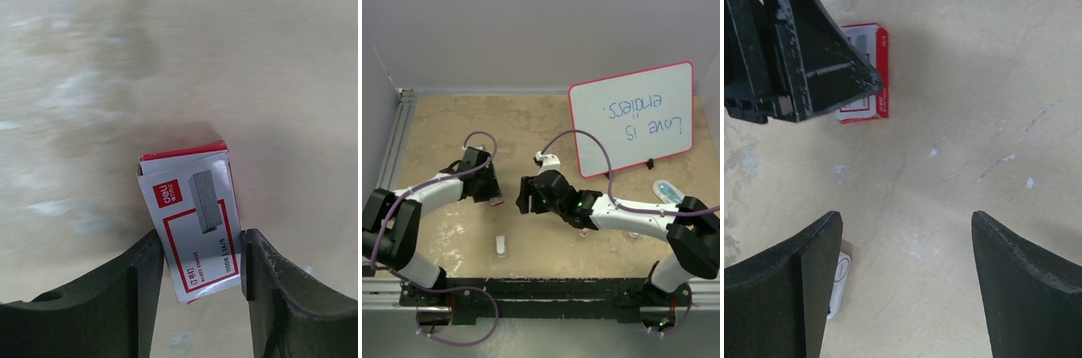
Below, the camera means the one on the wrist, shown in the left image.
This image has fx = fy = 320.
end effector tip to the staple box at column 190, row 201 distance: 0.025 m
